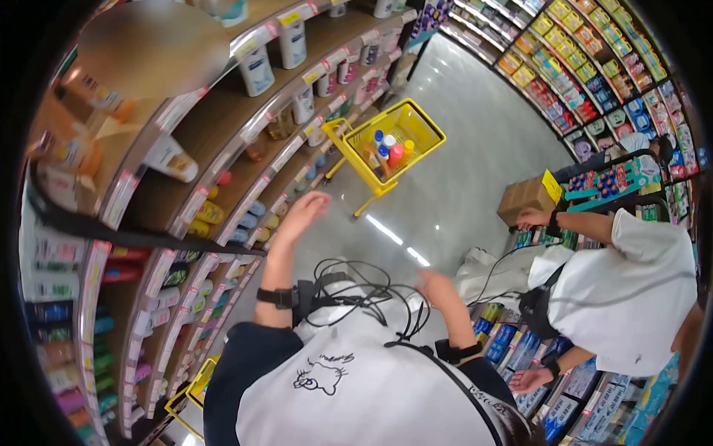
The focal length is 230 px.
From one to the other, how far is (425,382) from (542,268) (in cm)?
56.4

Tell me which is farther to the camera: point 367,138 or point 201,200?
point 367,138

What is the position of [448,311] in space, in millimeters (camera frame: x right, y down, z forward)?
(182, 173, 403)

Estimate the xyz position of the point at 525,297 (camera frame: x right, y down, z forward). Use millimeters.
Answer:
(544, 234, 565)

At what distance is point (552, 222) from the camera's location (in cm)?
56.4

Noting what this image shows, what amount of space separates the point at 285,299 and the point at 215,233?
475mm

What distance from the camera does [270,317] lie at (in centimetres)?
33.7

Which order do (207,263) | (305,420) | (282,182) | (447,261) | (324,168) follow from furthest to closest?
1. (447,261)
2. (324,168)
3. (282,182)
4. (207,263)
5. (305,420)

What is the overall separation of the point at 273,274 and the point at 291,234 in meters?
0.073

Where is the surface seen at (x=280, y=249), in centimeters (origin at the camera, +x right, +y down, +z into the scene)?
(-12.7, 4.4, 36.8)

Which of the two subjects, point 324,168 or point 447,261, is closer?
point 324,168

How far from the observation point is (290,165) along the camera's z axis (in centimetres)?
96.9

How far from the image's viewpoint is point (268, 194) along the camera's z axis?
946 millimetres

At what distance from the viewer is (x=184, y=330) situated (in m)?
0.833

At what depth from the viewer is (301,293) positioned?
16.59 inches

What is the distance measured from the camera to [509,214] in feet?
4.505

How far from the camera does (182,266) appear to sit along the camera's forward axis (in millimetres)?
577

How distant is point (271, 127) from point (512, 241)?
1808 mm

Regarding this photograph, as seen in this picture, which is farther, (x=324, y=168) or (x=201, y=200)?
(x=324, y=168)

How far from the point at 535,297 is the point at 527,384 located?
0.316 metres

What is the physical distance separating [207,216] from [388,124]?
897 millimetres

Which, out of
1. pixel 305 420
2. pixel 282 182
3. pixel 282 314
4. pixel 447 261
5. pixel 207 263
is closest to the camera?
pixel 305 420

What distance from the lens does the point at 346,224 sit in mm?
1393
